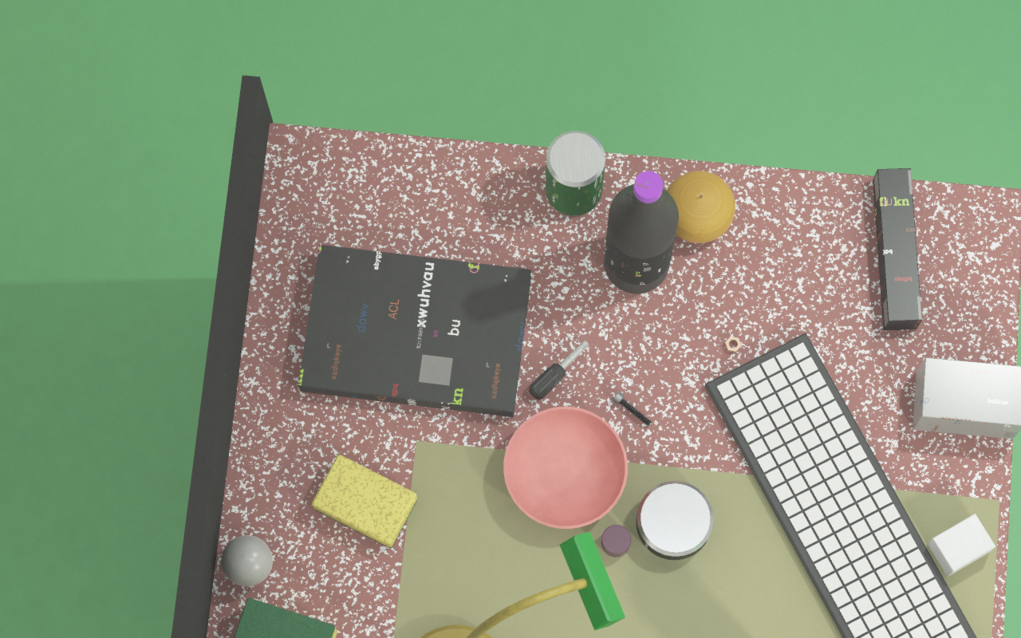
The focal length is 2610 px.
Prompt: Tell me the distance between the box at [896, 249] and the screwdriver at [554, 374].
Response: Approximately 0.41 m.

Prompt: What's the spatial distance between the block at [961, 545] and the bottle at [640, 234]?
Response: Approximately 0.50 m.

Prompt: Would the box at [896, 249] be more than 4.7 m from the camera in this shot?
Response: No.

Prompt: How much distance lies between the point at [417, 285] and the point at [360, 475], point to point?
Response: Approximately 0.23 m.

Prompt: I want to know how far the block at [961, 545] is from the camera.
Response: Approximately 2.88 m.

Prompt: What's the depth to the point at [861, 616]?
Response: Approximately 2.89 m.

